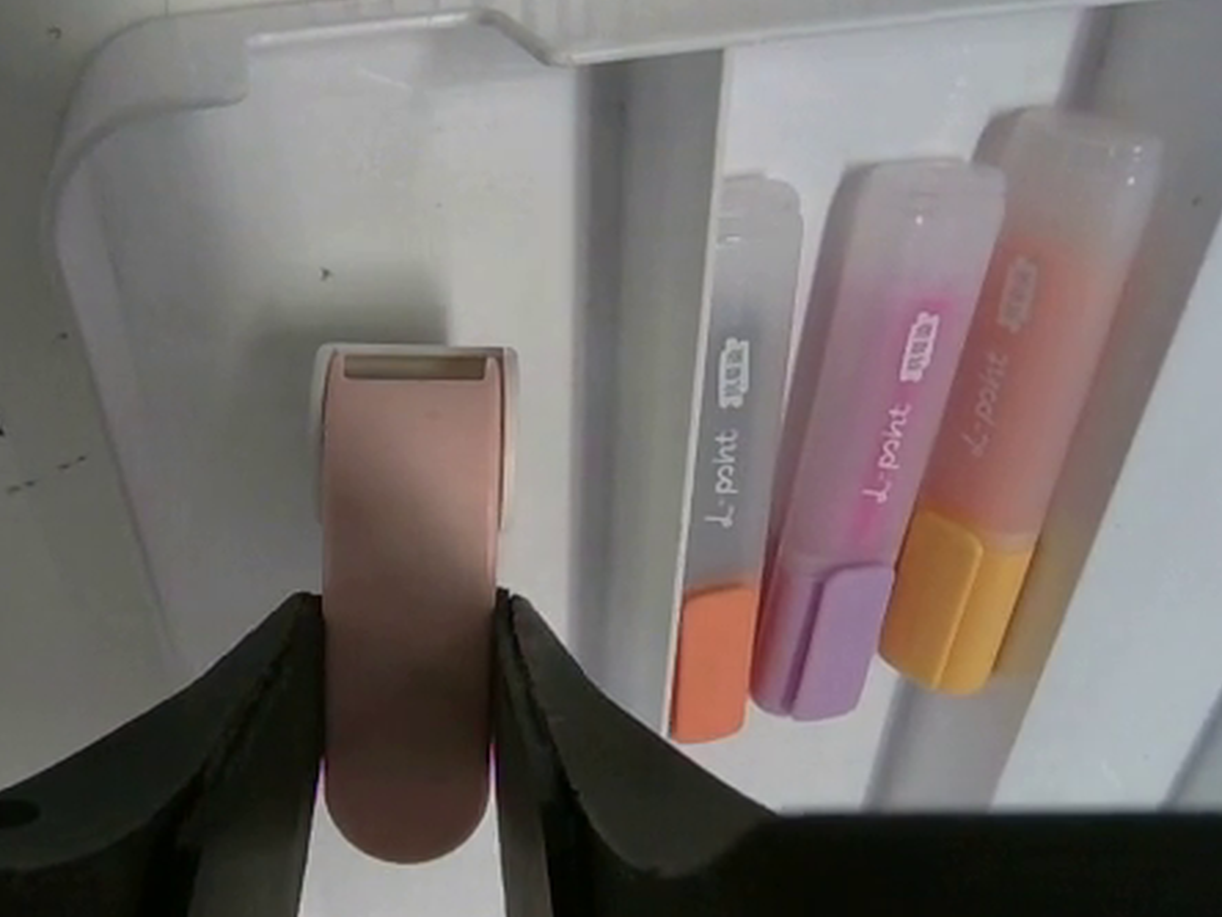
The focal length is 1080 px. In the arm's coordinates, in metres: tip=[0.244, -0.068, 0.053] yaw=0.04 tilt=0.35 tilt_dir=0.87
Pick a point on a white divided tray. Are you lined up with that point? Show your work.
White divided tray: at (455, 163)
Going straight down, the gripper lands at: (406, 615)
Offset right in the image ≈ 0.017 m
Offset up in the image ≈ 0.047 m
Image right, in the arm's axes = (cos(yaw), sin(yaw)) = (cos(0.04), sin(0.04)) = (0.999, 0.040)
Image up, in the arm's axes = (-sin(yaw), cos(yaw)) = (-0.040, 0.999)
Move = offset right · image right + offset up · image up = 0.017 · (0.999, 0.040) + 0.047 · (-0.040, 0.999) = (0.015, 0.048) m
Target = tip + move = (0.244, -0.068) + (0.015, 0.048) = (0.259, -0.020) m
Distance to move = √(0.015² + 0.048²) = 0.050 m
Lined up (within 0.02 m)? 0.050 ≥ 0.02, so no
